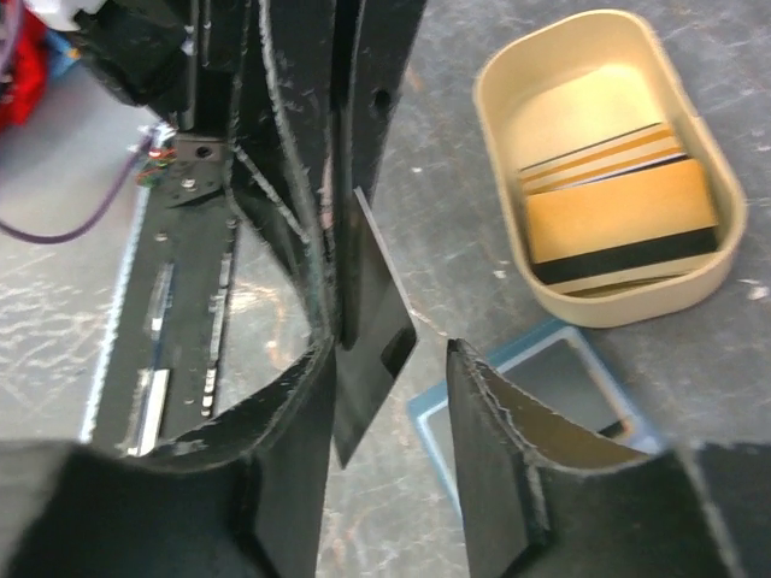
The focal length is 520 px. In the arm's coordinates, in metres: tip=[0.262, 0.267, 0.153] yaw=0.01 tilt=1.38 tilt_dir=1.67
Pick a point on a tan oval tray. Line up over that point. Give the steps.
Tan oval tray: pixel (577, 84)
Where the gripper would land: (390, 349)
Offset right in the picture ≈ 0.072 m
Offset up in the picture ≈ 0.221 m
Picture right, in the arm's axes = (cos(yaw), sin(yaw)) = (cos(0.01), sin(0.01)) = (1.000, 0.010)
Picture up, in the arm's axes = (-sin(yaw), cos(yaw)) = (-0.010, 1.000)
Move = offset right · picture right + offset up · picture up = 0.072 · (1.000, 0.010) + 0.221 · (-0.010, 1.000) = (0.070, 0.222) m
Goal = tip + move = (0.262, 0.267) + (0.070, 0.222) = (0.332, 0.489) m
Distance to move = √(0.070² + 0.222²) = 0.233 m
Lined up already (within 0.02 m)? 0.233 ≥ 0.02, so no
